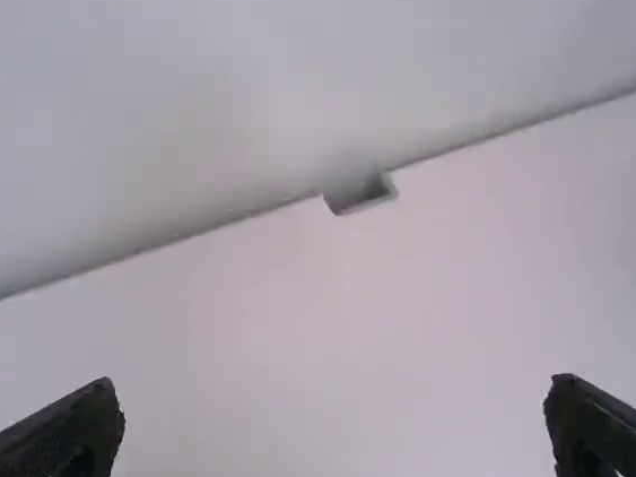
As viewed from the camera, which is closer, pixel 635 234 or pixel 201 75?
pixel 201 75

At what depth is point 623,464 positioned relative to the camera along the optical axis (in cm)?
6.9

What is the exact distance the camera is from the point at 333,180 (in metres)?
0.432

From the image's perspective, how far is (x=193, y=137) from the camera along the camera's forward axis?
1.111 ft

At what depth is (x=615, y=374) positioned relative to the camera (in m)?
0.304

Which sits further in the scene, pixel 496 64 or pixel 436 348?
pixel 496 64

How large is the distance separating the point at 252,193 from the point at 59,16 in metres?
0.199

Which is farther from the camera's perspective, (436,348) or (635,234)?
(635,234)

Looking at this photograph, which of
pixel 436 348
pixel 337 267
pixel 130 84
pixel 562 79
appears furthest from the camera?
pixel 562 79

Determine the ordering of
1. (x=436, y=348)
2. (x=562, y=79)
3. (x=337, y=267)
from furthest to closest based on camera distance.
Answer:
(x=562, y=79) > (x=337, y=267) > (x=436, y=348)

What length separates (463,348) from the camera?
31.9 centimetres

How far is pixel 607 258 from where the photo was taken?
362mm

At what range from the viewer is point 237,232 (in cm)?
38.7

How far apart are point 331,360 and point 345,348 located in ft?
0.043

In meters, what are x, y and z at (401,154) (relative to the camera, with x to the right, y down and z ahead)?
(0.085, -0.085, 0.446)

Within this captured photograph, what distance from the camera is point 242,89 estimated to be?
1.067 feet

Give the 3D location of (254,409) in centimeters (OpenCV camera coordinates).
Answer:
(-4.2, 11.5, 29.7)

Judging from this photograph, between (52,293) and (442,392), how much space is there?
0.307 m

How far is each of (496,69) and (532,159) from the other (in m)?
0.096

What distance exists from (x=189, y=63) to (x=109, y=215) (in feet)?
0.474

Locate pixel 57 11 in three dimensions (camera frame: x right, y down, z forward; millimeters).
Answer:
(-143, -124, 245)

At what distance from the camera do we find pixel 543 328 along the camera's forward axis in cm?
32.6

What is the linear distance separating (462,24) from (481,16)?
0.019m
